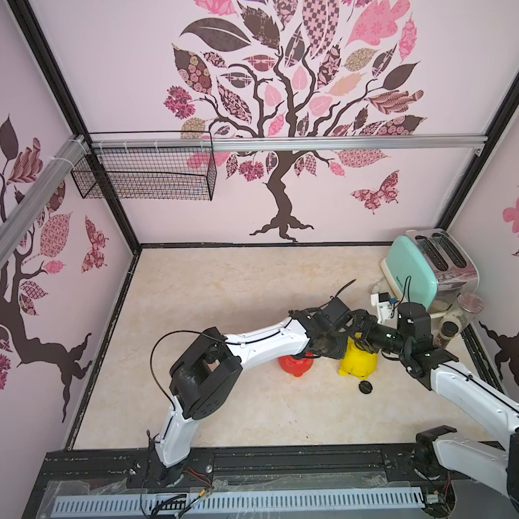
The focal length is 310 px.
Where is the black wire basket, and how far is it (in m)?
(139, 166), 0.968 m
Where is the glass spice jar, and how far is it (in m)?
(468, 304), 0.878 m
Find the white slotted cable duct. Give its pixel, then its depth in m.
(132, 504), 0.707 m
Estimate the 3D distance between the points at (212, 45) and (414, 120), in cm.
59.6
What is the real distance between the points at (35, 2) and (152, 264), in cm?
75.6
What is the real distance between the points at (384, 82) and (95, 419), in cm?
118.2
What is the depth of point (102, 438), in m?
0.797
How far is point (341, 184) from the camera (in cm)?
108.9
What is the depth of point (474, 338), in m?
1.033
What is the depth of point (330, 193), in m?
1.126
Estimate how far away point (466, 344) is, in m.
0.980
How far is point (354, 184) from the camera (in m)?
1.095
